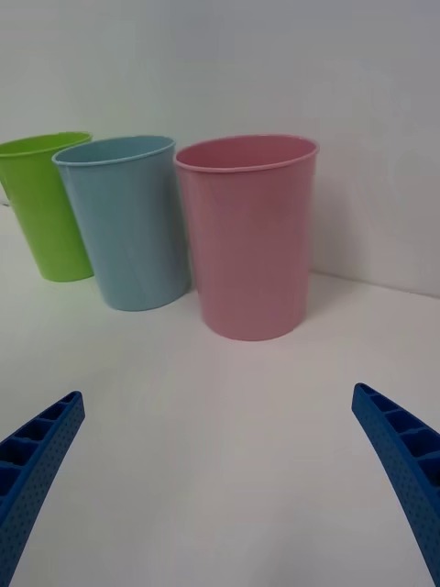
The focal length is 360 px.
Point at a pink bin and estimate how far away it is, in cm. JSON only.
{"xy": [247, 218], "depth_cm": 36.7}
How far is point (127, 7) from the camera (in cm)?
51.7
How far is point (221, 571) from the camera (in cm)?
25.7
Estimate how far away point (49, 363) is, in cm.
45.9
